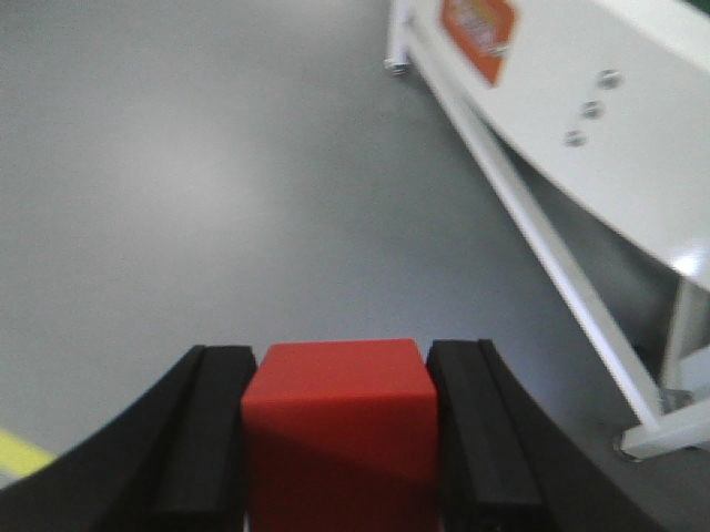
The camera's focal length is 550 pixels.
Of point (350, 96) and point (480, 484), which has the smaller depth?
Point (480, 484).
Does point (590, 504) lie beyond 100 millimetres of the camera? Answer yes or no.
No.
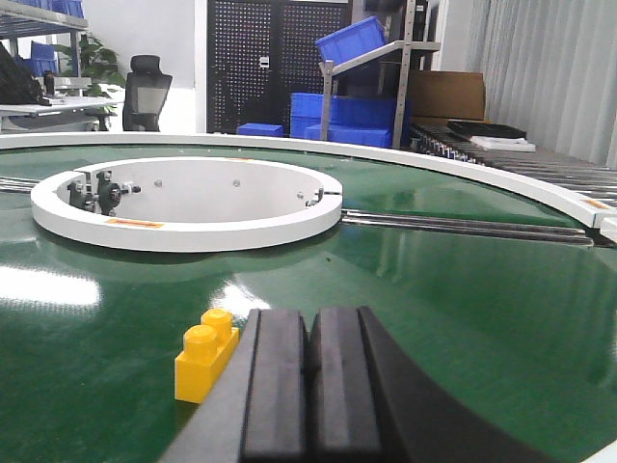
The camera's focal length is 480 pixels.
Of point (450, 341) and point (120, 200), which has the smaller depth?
Point (450, 341).
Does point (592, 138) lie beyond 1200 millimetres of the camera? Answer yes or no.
Yes.
